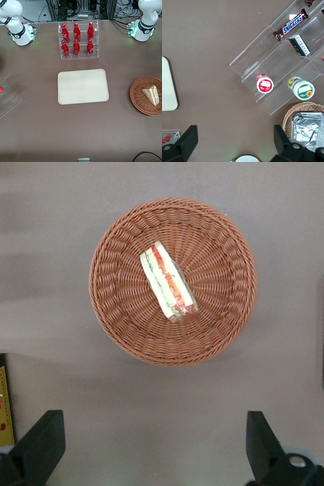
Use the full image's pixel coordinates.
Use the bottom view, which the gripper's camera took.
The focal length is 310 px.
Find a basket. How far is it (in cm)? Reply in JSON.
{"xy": [111, 305], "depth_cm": 57.4}
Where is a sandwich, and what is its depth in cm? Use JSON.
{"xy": [168, 283], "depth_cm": 49.3}
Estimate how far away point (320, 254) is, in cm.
58.0
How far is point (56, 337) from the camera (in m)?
0.617
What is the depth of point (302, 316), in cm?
60.4
